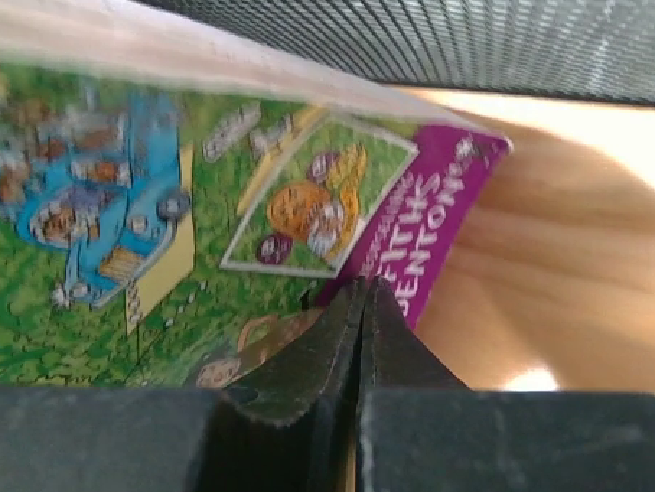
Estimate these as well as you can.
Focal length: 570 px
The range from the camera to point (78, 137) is 9 cm.
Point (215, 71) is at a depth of 10 cm.
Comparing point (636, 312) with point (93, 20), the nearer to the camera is point (93, 20).
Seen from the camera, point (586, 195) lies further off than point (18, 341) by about 4 cm.
